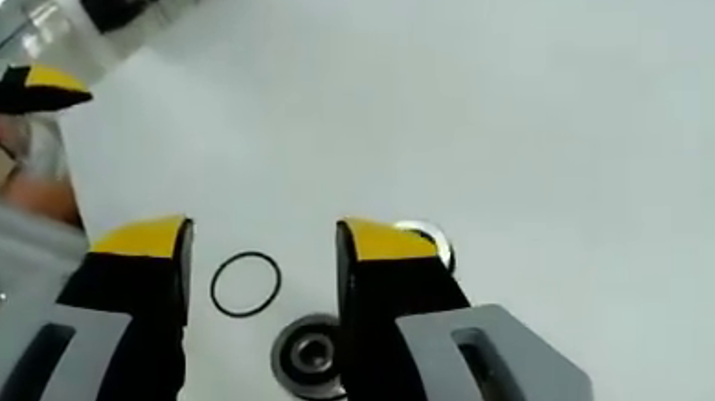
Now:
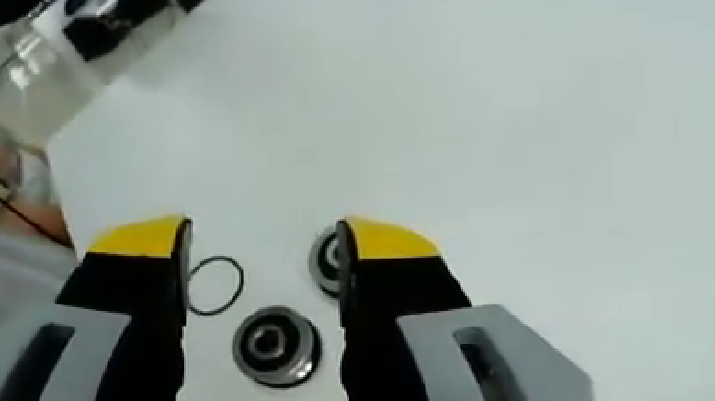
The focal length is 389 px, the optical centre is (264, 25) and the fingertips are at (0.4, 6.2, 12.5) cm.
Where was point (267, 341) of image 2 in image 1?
[313, 352]
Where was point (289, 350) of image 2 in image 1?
[335, 363]
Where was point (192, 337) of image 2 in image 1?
[206, 339]
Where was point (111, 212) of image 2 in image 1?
[126, 197]
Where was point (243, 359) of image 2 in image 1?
[282, 369]
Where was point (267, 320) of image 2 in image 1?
[315, 329]
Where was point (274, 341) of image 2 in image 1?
[322, 353]
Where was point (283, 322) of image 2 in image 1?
[331, 333]
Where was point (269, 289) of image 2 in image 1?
[309, 292]
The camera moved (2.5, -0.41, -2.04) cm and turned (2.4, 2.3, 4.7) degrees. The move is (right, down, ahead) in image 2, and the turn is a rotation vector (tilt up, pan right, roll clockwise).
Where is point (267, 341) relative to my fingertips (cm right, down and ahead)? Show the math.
Match in image 1: (313, 352)
Lens distortion: too large to triangulate
Depth ~ 13.9 cm
Right of the camera ~ 0.2 cm
Down from the camera ~ 14.8 cm
Offset = (right, down, depth) - fingertips = (0.2, 14.8, 13.9) - (0.4, 6.2, 12.5) = (-0.2, 8.6, 1.4) cm
Between the fingers? no
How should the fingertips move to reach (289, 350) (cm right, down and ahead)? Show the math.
Match in image 1: (335, 363)
Lens distortion: too large to triangulate
Depth ~ 13.1 cm
Right of the camera ~ 1.1 cm
Down from the camera ~ 14.7 cm
Offset = (right, down, depth) - fingertips = (1.1, 14.7, 13.1) - (0.4, 6.2, 12.5) = (0.7, 8.5, 0.6) cm
Between the fingers? no
